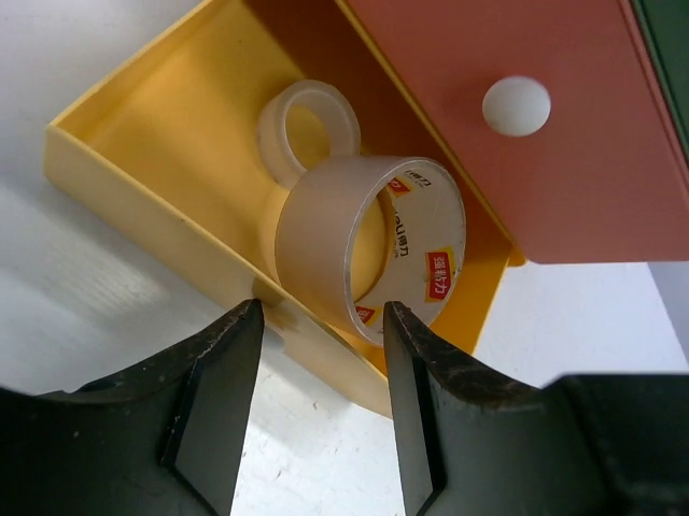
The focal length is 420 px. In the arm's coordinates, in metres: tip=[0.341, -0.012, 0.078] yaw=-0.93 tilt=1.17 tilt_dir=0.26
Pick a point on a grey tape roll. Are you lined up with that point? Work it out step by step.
Grey tape roll: at (324, 230)
Going straight down, the gripper lands at: (315, 309)
Gap right in the image ≈ 0.006 m
Gap up in the image ≈ 0.030 m
Image right, in the arm's axes = (cos(yaw), sin(yaw)) = (cos(-0.93), sin(-0.93)) = (0.598, -0.802)
Image up, in the arm's axes = (-sin(yaw), cos(yaw)) = (0.802, 0.598)
Move = gap right × image right + gap up × image up = 0.006 × (0.598, -0.802) + 0.030 × (0.802, 0.598) = (0.028, 0.013) m
New position = tip + move = (0.341, -0.012) + (0.028, 0.013) = (0.369, 0.001) m
Distance to move = √(0.028² + 0.013²) = 0.031 m
Lined up (within 0.02 m)? 0.031 ≥ 0.02, so no
